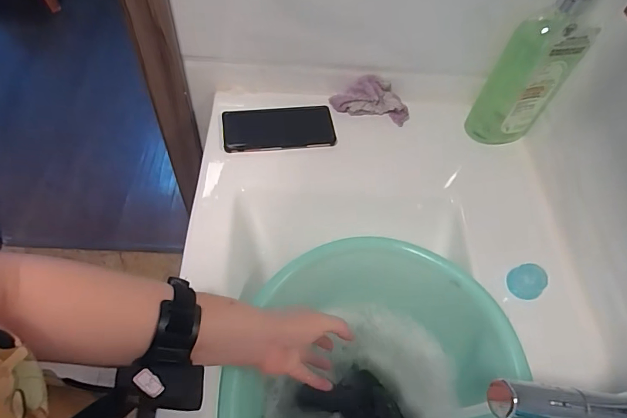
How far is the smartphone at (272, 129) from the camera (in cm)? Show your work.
Edge pixels: (222, 132), (333, 125)
True span across the line of sight ≈ 17.0 cm
Span in pixels = √((333 − 222)² + (132 − 125)²) = 111 px
Focal length ≈ 420 px
Distance from the camera = focal length × true span / span in pixels = 420 × 17.0 / 111 = 64.3 cm
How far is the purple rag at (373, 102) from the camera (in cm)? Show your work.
Edge pixels: (329, 98), (409, 117)
True span across the line of sight ≈ 13.2 cm
Span in pixels = √((409 − 329)² + (117 − 98)²) = 82 px
Distance from the camera = focal length × true span / span in pixels = 420 × 13.2 / 82 = 67.6 cm
